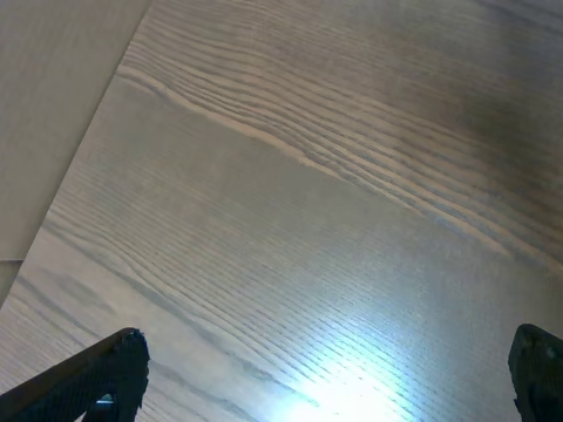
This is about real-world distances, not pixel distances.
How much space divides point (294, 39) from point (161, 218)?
0.748 feet

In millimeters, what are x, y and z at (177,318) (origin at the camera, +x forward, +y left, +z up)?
(386, 101, -106)

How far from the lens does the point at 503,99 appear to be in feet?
1.022

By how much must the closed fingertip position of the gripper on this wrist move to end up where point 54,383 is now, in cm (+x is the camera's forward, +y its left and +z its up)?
(-2.5, 4.8, 0.4)

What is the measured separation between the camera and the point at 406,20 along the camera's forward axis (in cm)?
34.9

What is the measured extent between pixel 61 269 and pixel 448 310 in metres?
0.402

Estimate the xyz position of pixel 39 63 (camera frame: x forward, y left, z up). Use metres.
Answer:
(0.389, 0.232, 0.142)

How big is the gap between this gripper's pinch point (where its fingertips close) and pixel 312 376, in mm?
267

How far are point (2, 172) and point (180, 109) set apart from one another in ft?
0.602

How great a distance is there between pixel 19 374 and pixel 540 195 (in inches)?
21.69

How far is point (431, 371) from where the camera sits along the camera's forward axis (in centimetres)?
30.5

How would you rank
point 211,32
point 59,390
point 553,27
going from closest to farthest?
1. point 59,390
2. point 553,27
3. point 211,32

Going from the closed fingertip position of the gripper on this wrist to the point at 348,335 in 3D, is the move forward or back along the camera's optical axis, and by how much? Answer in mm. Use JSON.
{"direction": "forward", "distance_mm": 235}

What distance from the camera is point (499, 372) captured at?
83 millimetres

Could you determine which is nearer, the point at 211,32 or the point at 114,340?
the point at 114,340

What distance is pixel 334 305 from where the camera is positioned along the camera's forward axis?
1.107ft

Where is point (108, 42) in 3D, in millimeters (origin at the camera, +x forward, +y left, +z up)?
(433, 187, 183)

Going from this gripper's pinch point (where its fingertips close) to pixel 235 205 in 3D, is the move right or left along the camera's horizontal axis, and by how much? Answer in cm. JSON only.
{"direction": "left", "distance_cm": 5.3}

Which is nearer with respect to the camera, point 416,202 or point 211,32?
point 416,202

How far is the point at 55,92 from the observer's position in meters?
0.413

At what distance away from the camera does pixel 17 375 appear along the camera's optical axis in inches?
17.32

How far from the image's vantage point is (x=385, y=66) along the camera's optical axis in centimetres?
35.0

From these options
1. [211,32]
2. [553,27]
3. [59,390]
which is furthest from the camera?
[211,32]

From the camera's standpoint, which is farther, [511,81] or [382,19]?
[382,19]

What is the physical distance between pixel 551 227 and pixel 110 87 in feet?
1.537

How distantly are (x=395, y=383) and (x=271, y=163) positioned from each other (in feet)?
0.749

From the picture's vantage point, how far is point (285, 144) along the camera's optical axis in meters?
0.372
